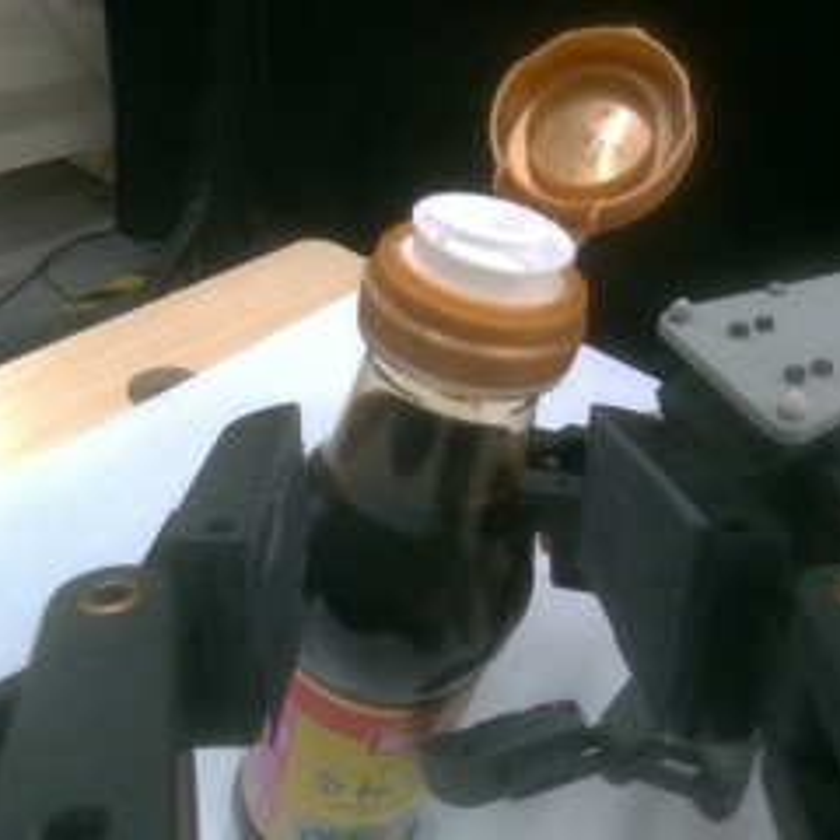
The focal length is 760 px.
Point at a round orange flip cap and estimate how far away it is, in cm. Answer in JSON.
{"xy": [596, 110], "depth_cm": 14.9}
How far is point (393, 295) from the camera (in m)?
0.127
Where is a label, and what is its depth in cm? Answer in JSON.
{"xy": [330, 778], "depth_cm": 19.7}
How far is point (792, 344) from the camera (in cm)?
18.0
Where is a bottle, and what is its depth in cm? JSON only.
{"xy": [470, 288], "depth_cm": 12.2}
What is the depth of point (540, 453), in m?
0.246
